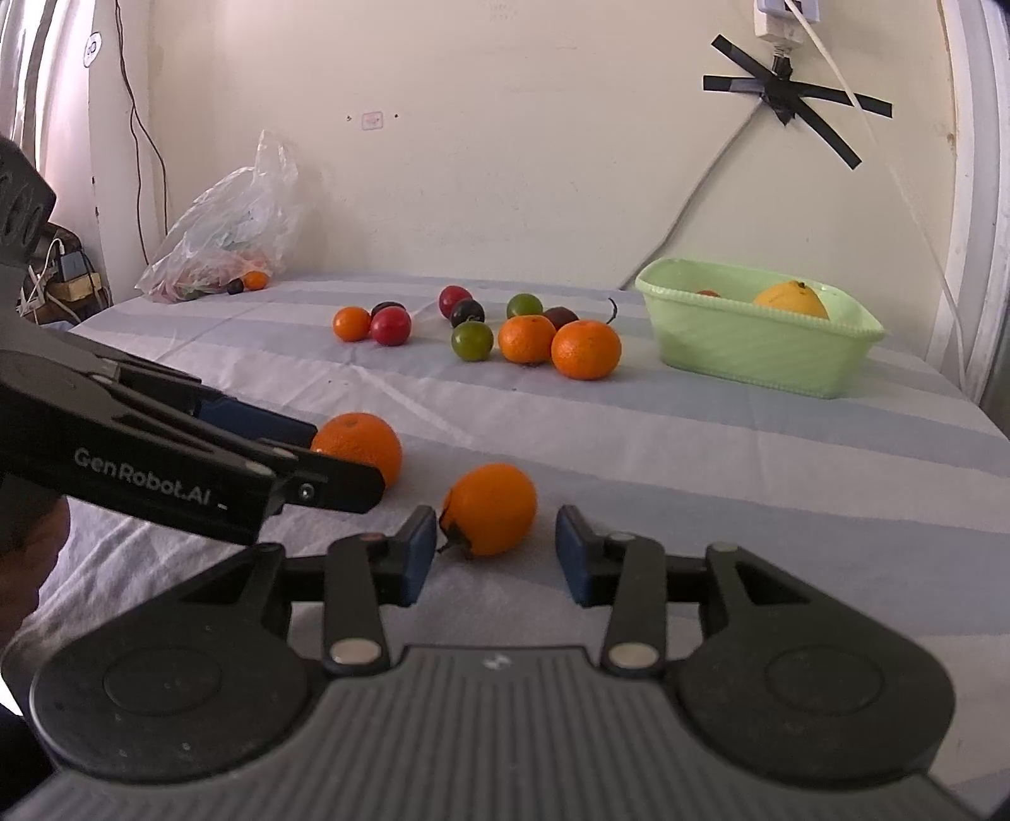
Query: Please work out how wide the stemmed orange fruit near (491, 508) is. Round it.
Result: 0.03 metres.
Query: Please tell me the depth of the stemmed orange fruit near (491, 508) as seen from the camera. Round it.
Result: 0.14 metres.
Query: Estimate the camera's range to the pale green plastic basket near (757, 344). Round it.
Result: 0.25 metres.
